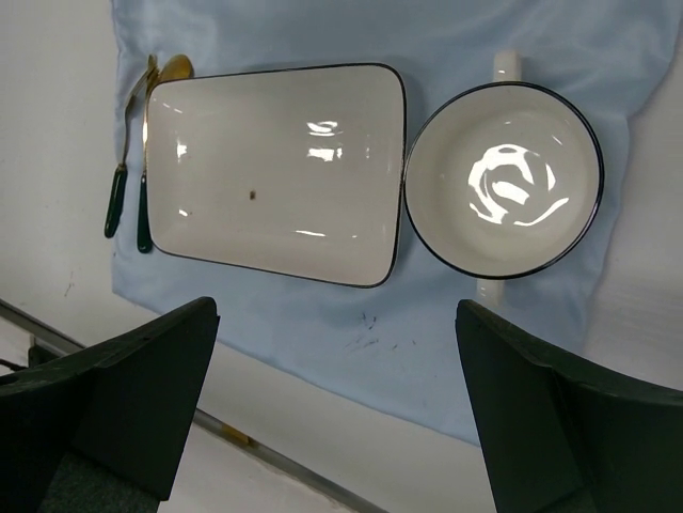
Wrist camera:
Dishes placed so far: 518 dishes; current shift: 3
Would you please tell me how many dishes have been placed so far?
So far, 518 dishes have been placed.
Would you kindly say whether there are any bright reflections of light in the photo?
Yes, on the glossy white dishes.
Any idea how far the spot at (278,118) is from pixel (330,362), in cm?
Going straight from the spot at (278,118) to pixel (330,362) covers 20.2 cm.
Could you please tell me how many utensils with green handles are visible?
Two.
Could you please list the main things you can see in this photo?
I can see a rectangular white dish, a round white bowl with two handles, a fork and a spoon, a light blue cloth, a pale tabletop and two dark gripper fingers.
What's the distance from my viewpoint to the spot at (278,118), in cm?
The camera is separated from the spot at (278,118) by 33.1 cm.
